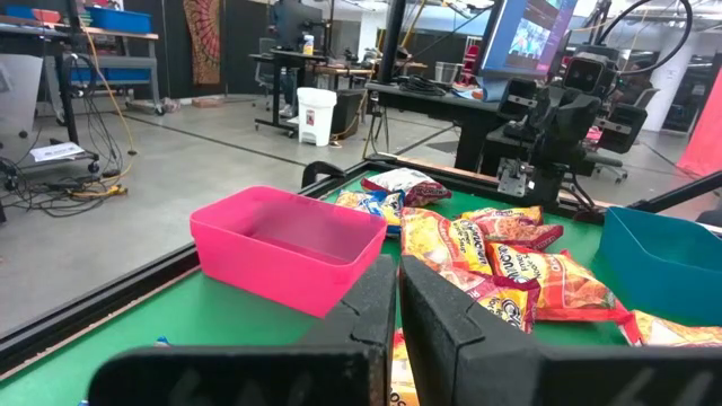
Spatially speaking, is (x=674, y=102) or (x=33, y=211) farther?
(x=674, y=102)

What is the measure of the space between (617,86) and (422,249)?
407 millimetres

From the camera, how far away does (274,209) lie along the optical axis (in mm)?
466

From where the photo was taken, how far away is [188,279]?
1.248 feet

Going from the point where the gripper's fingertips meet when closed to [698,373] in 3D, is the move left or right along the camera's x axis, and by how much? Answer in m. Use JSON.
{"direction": "right", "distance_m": 0.023}

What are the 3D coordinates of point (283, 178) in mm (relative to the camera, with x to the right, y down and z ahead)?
(-700, -241, 3180)

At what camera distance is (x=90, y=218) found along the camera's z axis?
2159mm

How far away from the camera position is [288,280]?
34.5 cm

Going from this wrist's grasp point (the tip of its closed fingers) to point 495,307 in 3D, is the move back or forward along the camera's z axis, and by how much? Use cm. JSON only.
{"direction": "forward", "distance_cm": 24.2}

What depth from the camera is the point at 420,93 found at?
1.16 meters

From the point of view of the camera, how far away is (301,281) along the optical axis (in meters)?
0.34

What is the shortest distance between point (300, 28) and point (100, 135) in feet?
7.77

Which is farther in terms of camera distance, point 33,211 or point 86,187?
point 86,187

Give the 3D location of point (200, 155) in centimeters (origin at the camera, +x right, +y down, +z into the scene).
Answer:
(-156.7, -49.1, 347.8)

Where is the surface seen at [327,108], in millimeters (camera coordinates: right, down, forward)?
(-406, -1086, 4064)

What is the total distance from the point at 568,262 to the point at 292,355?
463 millimetres

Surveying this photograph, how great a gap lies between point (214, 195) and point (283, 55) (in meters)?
2.18

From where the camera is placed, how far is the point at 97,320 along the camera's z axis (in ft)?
1.02

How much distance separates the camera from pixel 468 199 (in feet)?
2.35

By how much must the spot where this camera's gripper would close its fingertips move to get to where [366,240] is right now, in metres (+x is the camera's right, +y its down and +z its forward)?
(-0.008, 0.021, 0.321)

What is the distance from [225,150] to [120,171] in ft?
3.40

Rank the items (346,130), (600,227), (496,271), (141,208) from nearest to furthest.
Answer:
(496,271)
(600,227)
(141,208)
(346,130)

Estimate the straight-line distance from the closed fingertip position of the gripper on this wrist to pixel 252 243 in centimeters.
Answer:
26.1

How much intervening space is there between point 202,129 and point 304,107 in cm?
129.4

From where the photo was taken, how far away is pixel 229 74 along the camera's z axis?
5.78 metres

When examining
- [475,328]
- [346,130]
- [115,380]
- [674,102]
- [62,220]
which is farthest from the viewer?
[674,102]

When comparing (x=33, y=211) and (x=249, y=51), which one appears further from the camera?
(x=249, y=51)
